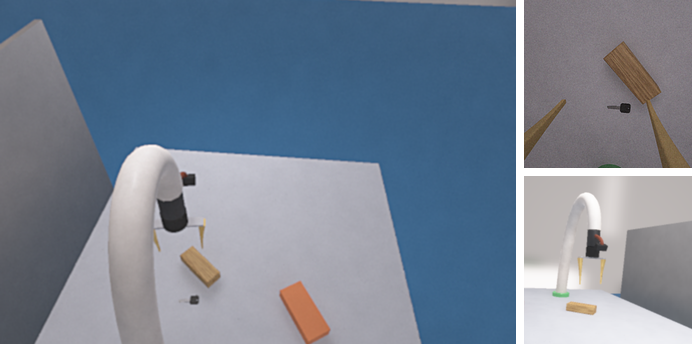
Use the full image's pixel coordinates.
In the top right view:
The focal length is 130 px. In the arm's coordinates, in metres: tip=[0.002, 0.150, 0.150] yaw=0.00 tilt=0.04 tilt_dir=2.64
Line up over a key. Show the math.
Key: at (622, 107)
Going straight down, the gripper lands at: (615, 73)
Offset right in the picture: about 0.013 m
Offset up in the picture: about -0.079 m
Picture right, in the arm's axes = (cos(yaw), sin(yaw)) = (cos(0.00), sin(0.00)) = (1.000, 0.000)
Picture up, in the arm's axes = (-sin(yaw), cos(yaw)) = (0.000, 1.000)
Move = offset right * picture right + offset up * picture up = 0.013 * (1.000, 0.000) + (-0.079) * (0.000, 1.000) = (0.013, -0.079) m
New position = tip + move = (0.002, 0.150) + (0.013, -0.079) = (0.015, 0.071) m
Length of the move = sqrt(0.013^2 + (-0.079)^2) = 0.080 m
Lined up to begin with (within 0.02 m)? 0.080 >= 0.02, so no
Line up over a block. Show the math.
Block: at (632, 73)
Going straight down, the gripper lands at: (615, 73)
Offset right in the picture: about 0.033 m
Offset up in the picture: about 0.012 m
Picture right, in the arm's axes = (cos(yaw), sin(yaw)) = (cos(0.00), sin(0.00)) = (1.000, 0.000)
Picture up, in the arm's axes = (-sin(yaw), cos(yaw)) = (0.000, 1.000)
Move = offset right * picture right + offset up * picture up = 0.033 * (1.000, 0.000) + 0.012 * (0.000, 1.000) = (0.033, 0.012) m
New position = tip + move = (0.002, 0.150) + (0.033, 0.012) = (0.035, 0.162) m
Length of the move = sqrt(0.033^2 + 0.012^2) = 0.035 m
Lined up to begin with (within 0.02 m)? 0.035 >= 0.02, so no
